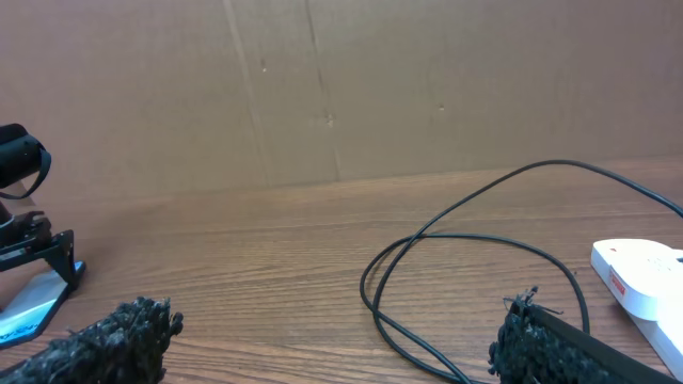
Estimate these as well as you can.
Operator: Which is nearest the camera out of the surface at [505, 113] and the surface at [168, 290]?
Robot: The surface at [168, 290].
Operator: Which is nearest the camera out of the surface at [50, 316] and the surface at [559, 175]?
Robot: The surface at [50, 316].
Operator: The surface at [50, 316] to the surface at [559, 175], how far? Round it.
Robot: About 73 cm.
